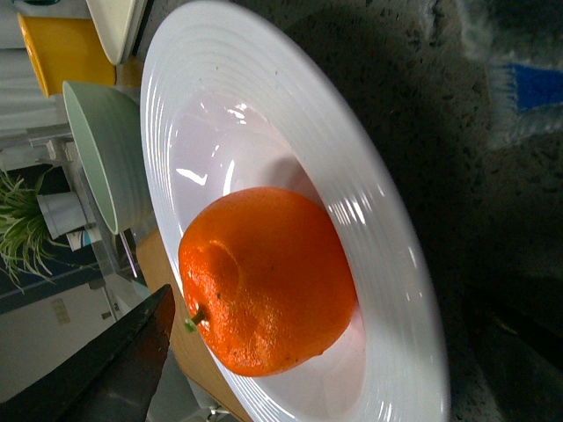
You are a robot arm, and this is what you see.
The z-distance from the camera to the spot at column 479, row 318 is 0.09 metres.
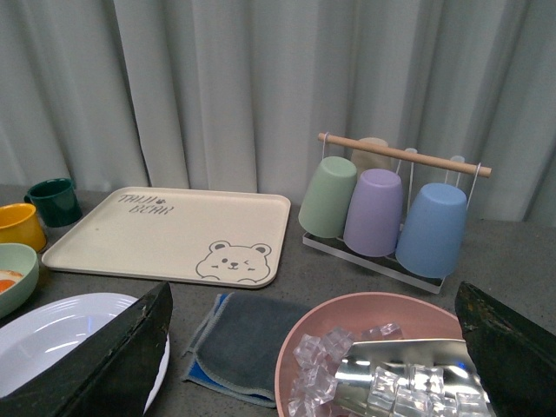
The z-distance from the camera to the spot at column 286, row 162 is 0.68 metres.
